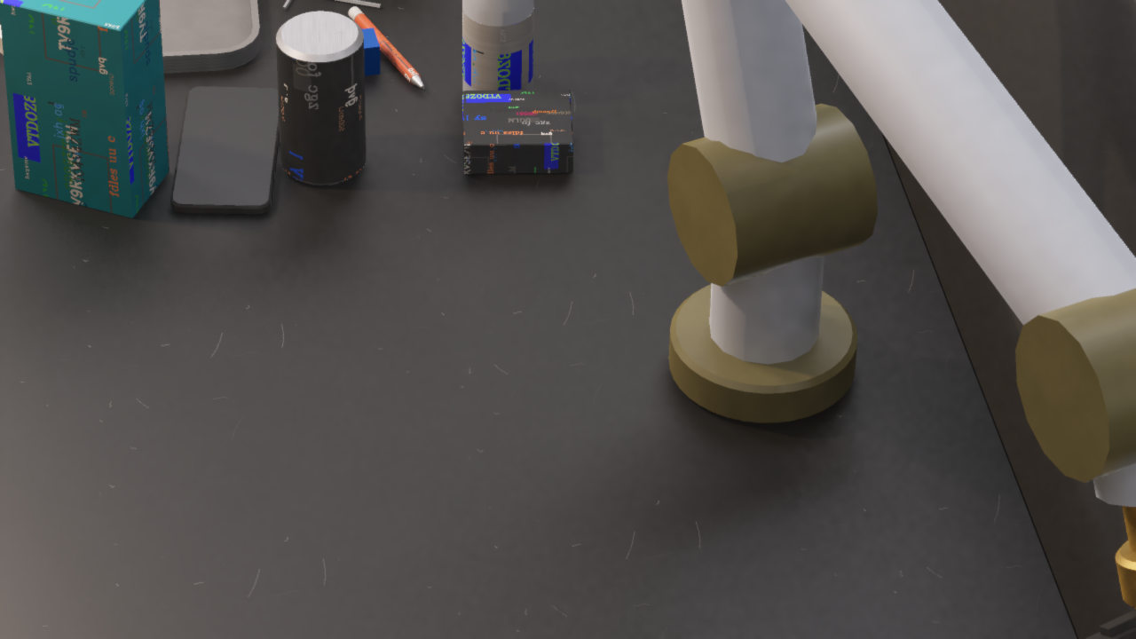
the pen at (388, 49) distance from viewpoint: 319cm.
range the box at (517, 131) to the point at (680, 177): 30cm.
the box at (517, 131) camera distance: 307cm.
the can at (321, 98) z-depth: 301cm.
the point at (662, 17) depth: 325cm.
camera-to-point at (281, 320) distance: 293cm.
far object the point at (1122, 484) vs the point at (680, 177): The point at (680, 177).
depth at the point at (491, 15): 309cm.
